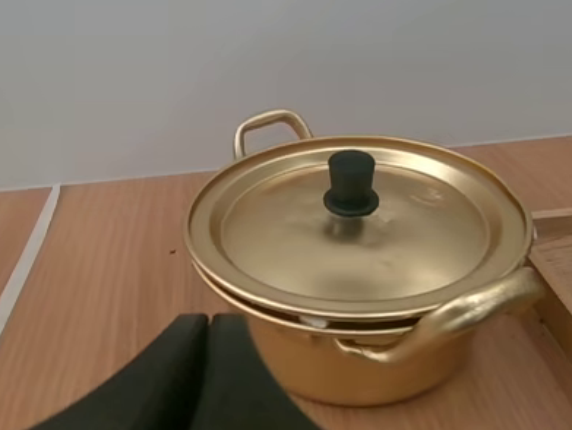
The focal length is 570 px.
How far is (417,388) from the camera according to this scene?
269 mm

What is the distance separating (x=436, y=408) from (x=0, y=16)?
394mm

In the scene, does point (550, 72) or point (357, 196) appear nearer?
point (357, 196)

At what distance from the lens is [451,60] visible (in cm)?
46.4

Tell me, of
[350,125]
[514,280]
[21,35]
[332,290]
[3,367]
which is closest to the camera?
[514,280]

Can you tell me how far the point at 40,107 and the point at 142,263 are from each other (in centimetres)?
16.8

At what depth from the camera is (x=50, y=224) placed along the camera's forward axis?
0.43m

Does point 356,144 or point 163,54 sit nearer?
point 356,144

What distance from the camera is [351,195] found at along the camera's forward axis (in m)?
0.28

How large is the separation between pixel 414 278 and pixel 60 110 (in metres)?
0.34

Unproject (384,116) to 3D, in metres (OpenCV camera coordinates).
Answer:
(0.083, -0.085, 0.485)

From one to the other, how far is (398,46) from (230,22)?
0.443 feet

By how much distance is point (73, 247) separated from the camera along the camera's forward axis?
40.6 centimetres

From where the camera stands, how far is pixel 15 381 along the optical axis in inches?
11.90

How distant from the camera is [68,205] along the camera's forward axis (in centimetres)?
45.7

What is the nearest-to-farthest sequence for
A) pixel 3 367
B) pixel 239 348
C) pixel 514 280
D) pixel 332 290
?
pixel 239 348, pixel 514 280, pixel 332 290, pixel 3 367

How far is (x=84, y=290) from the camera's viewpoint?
0.36m

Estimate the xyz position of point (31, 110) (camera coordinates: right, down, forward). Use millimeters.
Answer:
(-205, -84, 449)

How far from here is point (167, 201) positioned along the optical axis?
1.490 ft

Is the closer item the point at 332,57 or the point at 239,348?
the point at 239,348

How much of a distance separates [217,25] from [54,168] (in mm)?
186

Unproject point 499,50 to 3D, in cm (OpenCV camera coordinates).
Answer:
(17.4, -13.5, 46.4)

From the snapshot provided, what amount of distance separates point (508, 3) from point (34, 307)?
1.346 feet
